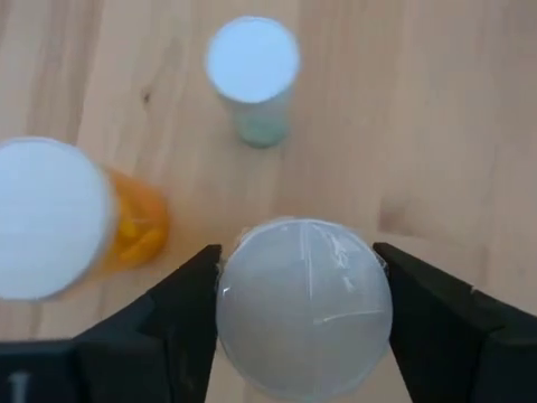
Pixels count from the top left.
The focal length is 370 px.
If this photo were turned upside down, which would then appear higher in it: the large white cap @ (304,308) or the small pale green bottle @ (251,67)?
The large white cap.
In image coordinates where y increases downward, which object has the smaller y value: the large white cap @ (304,308) or the small pale green bottle @ (251,67)?
The small pale green bottle.
